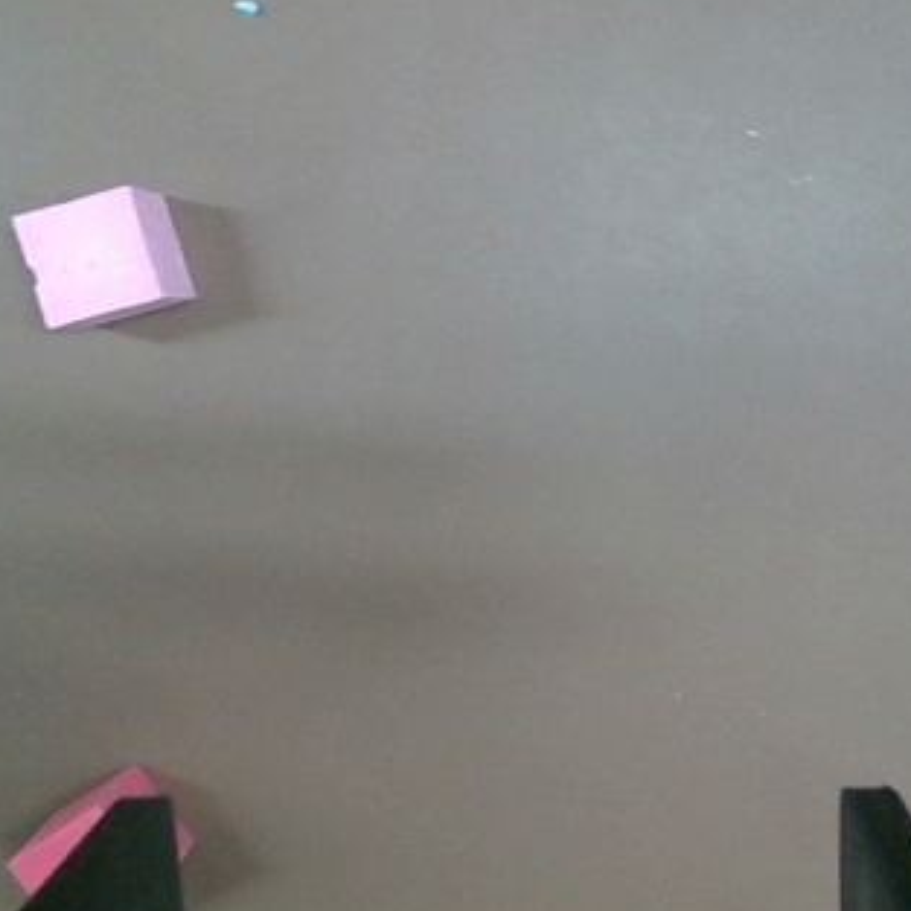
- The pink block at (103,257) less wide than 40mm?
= Nope.
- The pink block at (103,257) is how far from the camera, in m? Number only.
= 0.570
